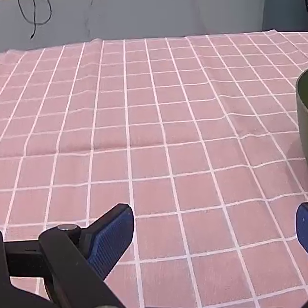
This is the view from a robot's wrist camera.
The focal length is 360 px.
Is it the spot at (248, 191) or the spot at (204, 94) that's closer to the camera? Answer in a sentence. Checking the spot at (248, 191) against the spot at (204, 94), the one with less depth is the spot at (248, 191).
Is it the pink checked tablecloth near (114, 139) or the spot at (62, 284) that's closer to the camera? Answer in a sentence. Checking the pink checked tablecloth near (114, 139) against the spot at (62, 284), the one with less depth is the spot at (62, 284).
Is it the spot at (65, 121) or the spot at (18, 228) that's closer to the camera? Answer in a sentence. Checking the spot at (65, 121) against the spot at (18, 228), the one with less depth is the spot at (18, 228).
